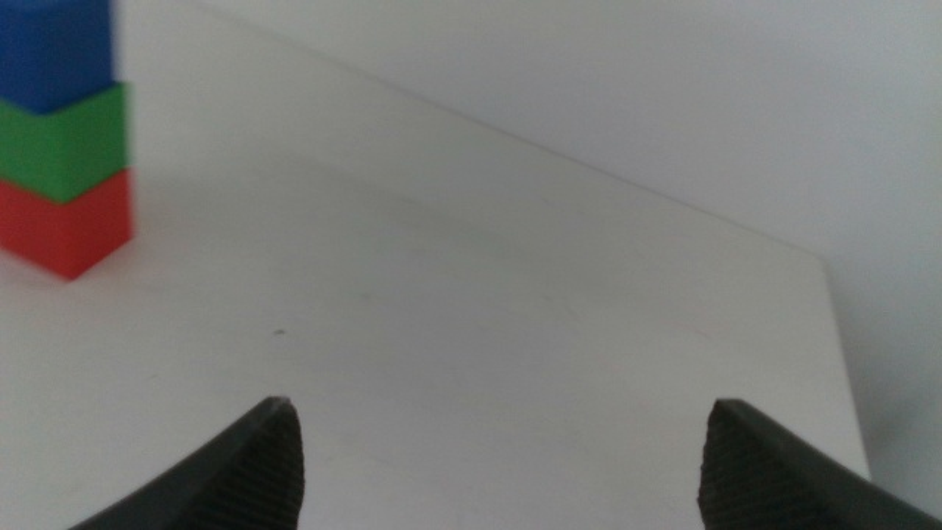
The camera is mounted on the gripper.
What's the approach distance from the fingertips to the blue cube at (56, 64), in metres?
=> About 0.213m
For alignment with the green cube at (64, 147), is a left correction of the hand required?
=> Yep
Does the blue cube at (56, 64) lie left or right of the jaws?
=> Left
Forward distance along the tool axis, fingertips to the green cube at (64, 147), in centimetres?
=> About 22.0cm
